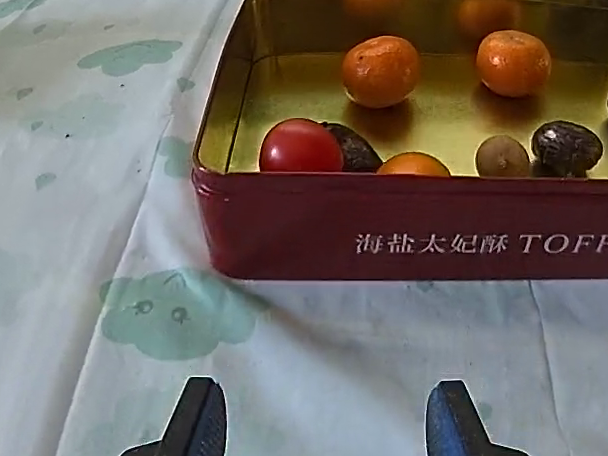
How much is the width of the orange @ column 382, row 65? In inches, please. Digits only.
1.6
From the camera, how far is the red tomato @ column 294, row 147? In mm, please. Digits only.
227
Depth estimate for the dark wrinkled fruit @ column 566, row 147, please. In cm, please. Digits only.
26.4
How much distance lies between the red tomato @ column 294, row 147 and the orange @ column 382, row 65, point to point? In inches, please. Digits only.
3.9
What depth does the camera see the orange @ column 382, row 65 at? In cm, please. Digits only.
30.1
